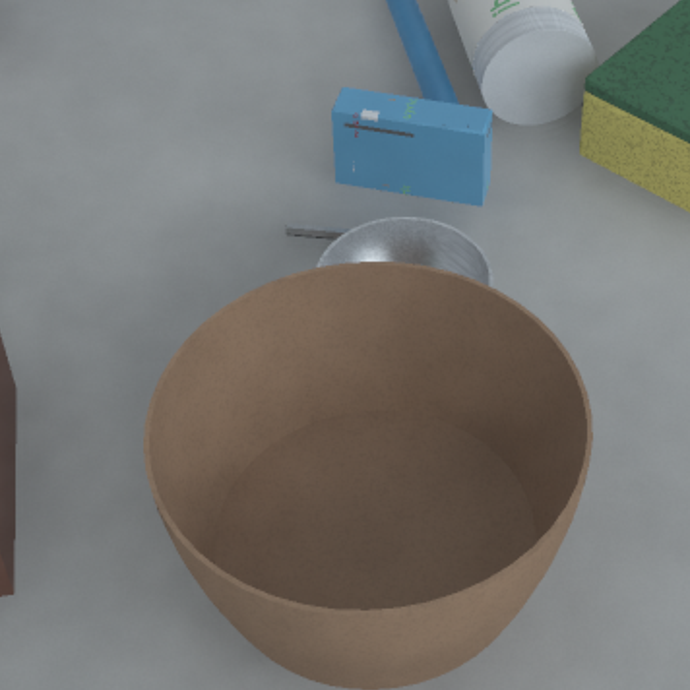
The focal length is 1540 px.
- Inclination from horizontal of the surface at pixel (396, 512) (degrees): 0
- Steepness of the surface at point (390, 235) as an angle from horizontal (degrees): 69
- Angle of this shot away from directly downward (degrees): 42
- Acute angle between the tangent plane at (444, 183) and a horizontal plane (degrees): 90
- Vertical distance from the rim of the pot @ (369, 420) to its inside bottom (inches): 2.2
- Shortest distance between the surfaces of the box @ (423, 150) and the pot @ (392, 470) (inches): 3.7
